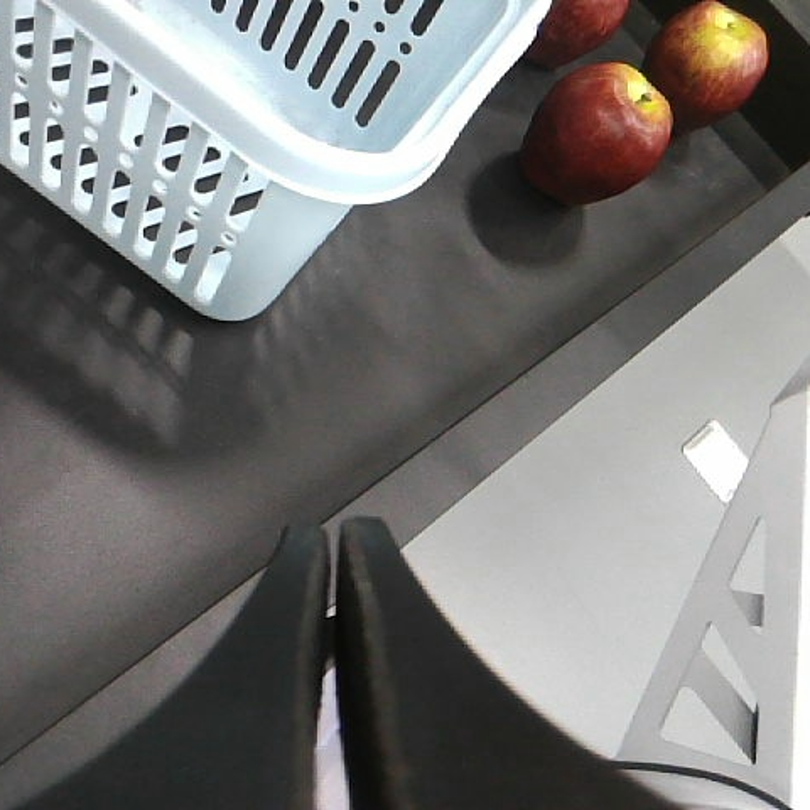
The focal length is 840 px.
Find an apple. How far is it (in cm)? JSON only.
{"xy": [599, 130], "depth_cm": 47.0}
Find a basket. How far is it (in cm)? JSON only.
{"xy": [210, 134], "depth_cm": 26.6}
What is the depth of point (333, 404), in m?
0.403
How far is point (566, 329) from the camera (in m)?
0.487
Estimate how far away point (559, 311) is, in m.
0.492
